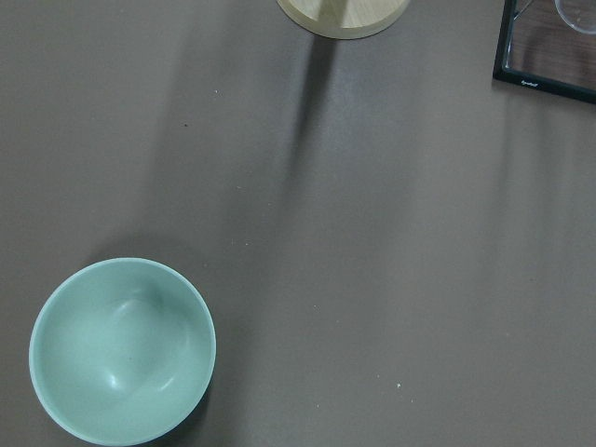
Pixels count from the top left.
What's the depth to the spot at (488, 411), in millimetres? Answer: 381
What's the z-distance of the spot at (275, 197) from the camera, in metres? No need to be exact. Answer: 0.40
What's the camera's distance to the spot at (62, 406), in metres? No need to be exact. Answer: 0.32
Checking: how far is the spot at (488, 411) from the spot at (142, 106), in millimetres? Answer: 421
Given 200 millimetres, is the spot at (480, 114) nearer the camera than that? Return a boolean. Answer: false
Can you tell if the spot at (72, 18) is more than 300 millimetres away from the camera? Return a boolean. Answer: true
